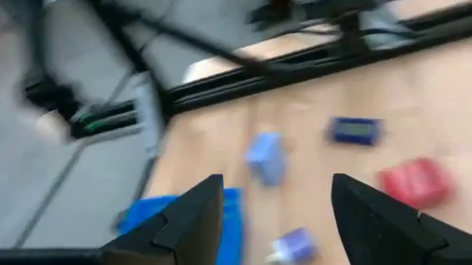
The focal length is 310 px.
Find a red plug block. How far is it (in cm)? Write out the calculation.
Pixel: (415, 182)
Edges: (408, 161), (425, 207)
Size in the image = sqrt((425 - 408)^2 + (207 - 161)^2) = 49 px
Physical size: about 4.9 cm
Depth = focal length * physical size / size in the image = 310 * 4.9 / 49 = 31.0 cm
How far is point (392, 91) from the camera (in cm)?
44.5
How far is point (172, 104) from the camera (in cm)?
61.4
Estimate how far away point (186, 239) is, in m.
0.06
